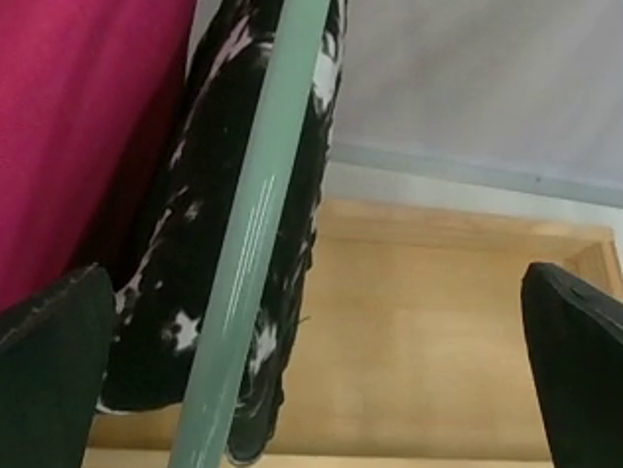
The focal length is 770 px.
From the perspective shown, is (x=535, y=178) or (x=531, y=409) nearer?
(x=531, y=409)

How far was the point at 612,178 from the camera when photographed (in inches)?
33.10

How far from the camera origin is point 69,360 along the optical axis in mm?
126

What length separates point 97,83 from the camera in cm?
28.7

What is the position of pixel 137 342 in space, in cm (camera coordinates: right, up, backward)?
(-5.9, -3.6, -26.2)

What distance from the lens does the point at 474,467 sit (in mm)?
613

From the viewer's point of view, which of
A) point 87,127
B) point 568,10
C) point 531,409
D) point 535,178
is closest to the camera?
point 87,127

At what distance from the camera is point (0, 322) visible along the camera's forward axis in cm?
11.4

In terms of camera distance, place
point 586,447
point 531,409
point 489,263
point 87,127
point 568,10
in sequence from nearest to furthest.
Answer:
point 586,447
point 87,127
point 568,10
point 531,409
point 489,263

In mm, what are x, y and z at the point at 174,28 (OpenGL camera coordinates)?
(-60, 90, -332)

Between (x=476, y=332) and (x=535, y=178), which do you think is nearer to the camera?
(x=476, y=332)

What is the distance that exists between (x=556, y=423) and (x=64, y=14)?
0.227 metres

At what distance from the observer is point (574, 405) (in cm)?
12.3

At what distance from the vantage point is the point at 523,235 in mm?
738

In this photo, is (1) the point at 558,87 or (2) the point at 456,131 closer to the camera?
(1) the point at 558,87

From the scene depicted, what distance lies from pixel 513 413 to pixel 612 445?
612 millimetres

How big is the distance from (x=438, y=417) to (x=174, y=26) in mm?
453

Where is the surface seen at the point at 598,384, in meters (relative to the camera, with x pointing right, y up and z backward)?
(0.041, -0.021, -0.111)

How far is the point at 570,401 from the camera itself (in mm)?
124

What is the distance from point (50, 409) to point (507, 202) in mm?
739

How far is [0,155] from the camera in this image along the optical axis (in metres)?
0.250

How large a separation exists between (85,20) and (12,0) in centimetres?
2.7

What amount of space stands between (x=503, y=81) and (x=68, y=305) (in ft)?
2.083
